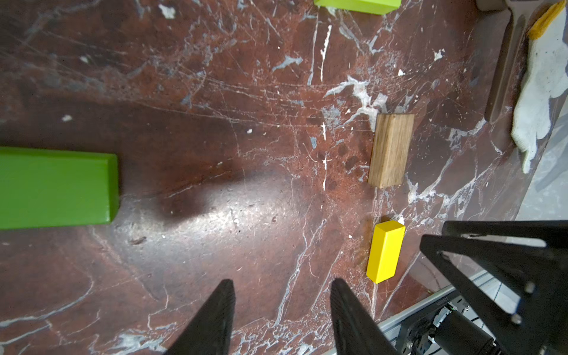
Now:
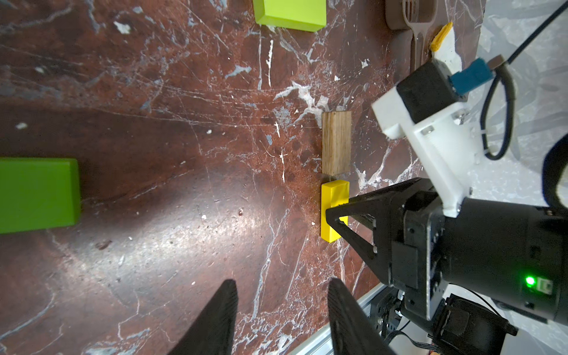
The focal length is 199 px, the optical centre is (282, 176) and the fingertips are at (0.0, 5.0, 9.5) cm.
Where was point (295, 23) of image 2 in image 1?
[361, 4]
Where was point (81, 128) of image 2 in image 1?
[121, 123]
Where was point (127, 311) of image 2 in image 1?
[157, 304]
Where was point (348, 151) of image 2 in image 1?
[404, 160]
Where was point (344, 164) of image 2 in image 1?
[396, 176]
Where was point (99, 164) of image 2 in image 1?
[138, 160]
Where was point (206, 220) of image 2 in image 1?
[238, 224]
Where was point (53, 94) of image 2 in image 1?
[97, 86]
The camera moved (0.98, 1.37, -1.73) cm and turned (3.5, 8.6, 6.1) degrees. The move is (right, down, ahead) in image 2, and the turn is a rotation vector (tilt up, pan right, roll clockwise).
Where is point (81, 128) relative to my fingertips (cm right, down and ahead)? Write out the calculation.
Match in image 1: (121, 123)
Lens distortion: small
Without the rotation = (121, 123) rotated by (-3.5, -8.6, -6.1) degrees = (62, 150)
Disparity in y = 150 − 128 = 22 px
Pixels from centre = 150 − 176 = -26 px
Depth = (focal length × move down − pixels from centre × move ahead) ÷ disparity = (199 × 1.37 − (-26) × (-1.73)) ÷ 22 = (272.63 − 44.98) ÷ 22 = 227.65 ÷ 22 = 10.3 cm
Right of the camera = (x − centre x) × depth ÷ focal length = (81 − 282) × 10.3 ÷ 199 = -10.4 cm
Down from the camera = (y − centre y) × depth ÷ focal length = (128 − 176) × 10.3 ÷ 199 = -2.5 cm
From the fingertips = (right, down, depth) − fingertips = (-10.4, -2.5, 10.3) − (0.0, 5.0, 9.5) = (-10.4, -7.5, 0.8) cm
Would the fingertips close on that exact spot? no
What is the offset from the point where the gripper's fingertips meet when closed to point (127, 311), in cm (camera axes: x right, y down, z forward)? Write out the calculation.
Match in image 1: (157, 304)
Lens distortion: small
Without the rotation = (157, 304) rotated by (-3.5, -8.6, -6.1) degrees = (121, 355)
Disparity in y = 355 − 311 = 44 px
Pixels from centre = 355 − 176 = 179 px
Depth = (focal length × move down − pixels from centre × move ahead) ÷ disparity = (199 × 1.37 − 179 × (-1.73)) ÷ 44 = (272.63 − (-309.67)) ÷ 44 = 582.3 ÷ 44 = 13.2 cm
Right of the camera ≈ -10.3 cm
Down from the camera ≈ 8.4 cm
From the fingertips = (right, down, depth) − fingertips = (-10.3, 8.4, 13.2) − (0.0, 5.0, 9.5) = (-10.3, 3.4, 3.7) cm
Would the fingertips close on that exact spot? no
